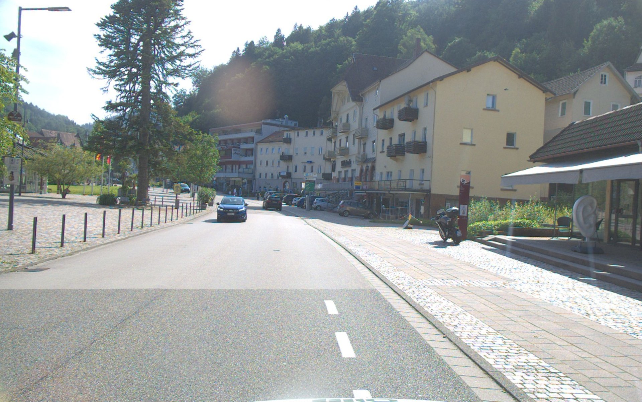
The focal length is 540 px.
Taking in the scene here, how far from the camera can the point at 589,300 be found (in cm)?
913

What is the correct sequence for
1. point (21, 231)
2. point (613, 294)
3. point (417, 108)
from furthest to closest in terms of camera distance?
point (417, 108)
point (21, 231)
point (613, 294)

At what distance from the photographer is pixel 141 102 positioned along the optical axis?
44459 millimetres

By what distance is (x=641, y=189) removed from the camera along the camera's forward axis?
65.2ft

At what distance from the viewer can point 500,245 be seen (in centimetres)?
1865

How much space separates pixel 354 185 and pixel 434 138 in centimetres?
1515

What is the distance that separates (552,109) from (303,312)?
2267 inches

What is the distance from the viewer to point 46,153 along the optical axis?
47797mm

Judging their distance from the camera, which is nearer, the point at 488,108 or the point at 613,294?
the point at 613,294

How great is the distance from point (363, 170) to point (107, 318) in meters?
64.4

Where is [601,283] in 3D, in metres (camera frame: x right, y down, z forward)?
(5.77, 1.71, 11.33)

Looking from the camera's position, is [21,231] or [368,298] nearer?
[368,298]

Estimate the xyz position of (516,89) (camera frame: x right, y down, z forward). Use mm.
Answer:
(17700, -9555, 50205)

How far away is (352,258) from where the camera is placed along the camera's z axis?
14.6 m

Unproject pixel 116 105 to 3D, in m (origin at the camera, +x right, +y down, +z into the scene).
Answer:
(-16.12, -6.78, 41.47)

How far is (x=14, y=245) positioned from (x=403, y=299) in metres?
11.6

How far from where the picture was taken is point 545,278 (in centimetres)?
1171

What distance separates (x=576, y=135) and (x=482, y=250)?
6064 mm

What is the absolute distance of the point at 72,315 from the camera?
7178 mm

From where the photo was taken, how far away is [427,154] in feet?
164

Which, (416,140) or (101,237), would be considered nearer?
(101,237)

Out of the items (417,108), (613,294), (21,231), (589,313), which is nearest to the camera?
(589,313)

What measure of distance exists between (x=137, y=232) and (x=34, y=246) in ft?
27.1
